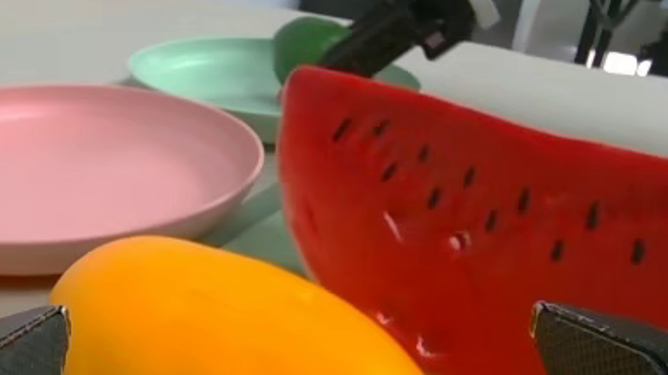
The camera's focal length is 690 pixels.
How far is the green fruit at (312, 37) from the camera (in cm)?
40.6
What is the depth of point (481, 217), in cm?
16.3
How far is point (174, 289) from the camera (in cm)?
13.9
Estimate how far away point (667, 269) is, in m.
0.14
